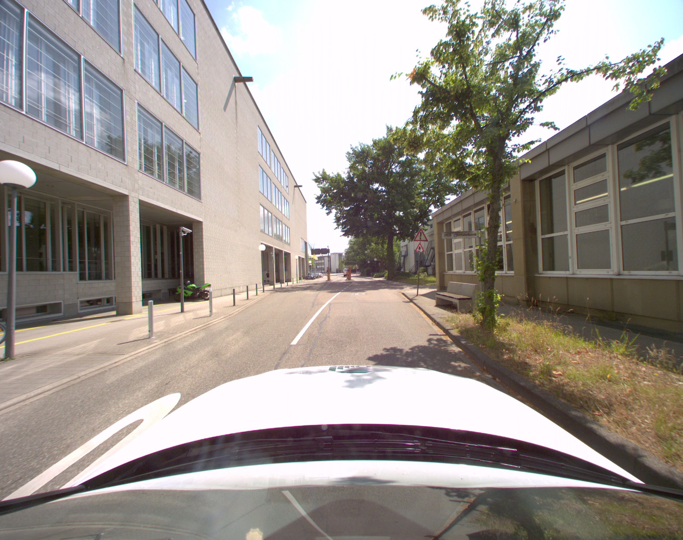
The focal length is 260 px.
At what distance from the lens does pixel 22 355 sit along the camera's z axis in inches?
208

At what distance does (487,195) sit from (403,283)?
20.9 meters

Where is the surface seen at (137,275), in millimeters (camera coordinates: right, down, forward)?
(-8556, 273, 10480)

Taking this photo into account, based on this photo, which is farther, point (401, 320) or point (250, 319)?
point (250, 319)

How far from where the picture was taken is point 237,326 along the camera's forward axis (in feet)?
24.8

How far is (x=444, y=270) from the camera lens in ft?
53.1

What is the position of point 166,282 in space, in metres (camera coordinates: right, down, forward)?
(-11.26, 0.86, 15.98)

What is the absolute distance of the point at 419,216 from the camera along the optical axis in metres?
31.9

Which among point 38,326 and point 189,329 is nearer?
point 189,329

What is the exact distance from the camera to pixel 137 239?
10527mm

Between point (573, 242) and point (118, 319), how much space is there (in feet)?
49.0

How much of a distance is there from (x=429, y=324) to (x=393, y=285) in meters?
17.6

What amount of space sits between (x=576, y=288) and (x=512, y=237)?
2.61 m

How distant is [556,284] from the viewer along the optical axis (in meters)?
7.72

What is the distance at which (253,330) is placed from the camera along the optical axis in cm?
694

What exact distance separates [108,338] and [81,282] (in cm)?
690

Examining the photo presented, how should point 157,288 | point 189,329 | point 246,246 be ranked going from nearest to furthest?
point 189,329
point 157,288
point 246,246

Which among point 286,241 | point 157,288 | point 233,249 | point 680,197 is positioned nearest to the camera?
point 680,197

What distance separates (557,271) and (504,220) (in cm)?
317

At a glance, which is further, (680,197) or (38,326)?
(38,326)

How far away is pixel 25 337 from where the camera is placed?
6809 millimetres

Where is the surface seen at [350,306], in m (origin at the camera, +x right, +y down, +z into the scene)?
(0.18, 1.60, 10.96)

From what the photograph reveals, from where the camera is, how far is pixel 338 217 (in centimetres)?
3831
